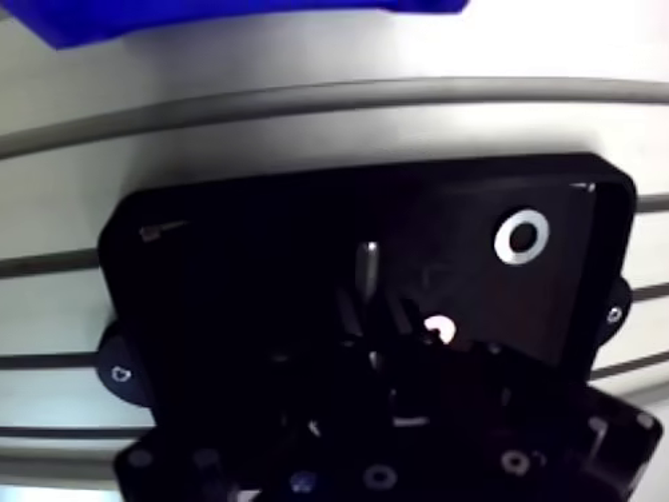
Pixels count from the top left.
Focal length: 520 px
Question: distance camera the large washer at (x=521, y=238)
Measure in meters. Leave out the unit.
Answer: 0.192

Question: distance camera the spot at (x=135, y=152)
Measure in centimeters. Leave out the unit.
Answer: 16.3

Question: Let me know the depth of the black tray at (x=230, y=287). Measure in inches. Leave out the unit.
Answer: 7.3

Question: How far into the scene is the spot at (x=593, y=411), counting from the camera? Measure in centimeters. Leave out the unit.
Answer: 10.8

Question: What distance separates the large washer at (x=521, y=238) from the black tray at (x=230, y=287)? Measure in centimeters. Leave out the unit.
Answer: 11.3

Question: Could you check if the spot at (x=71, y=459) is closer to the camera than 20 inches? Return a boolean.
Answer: true

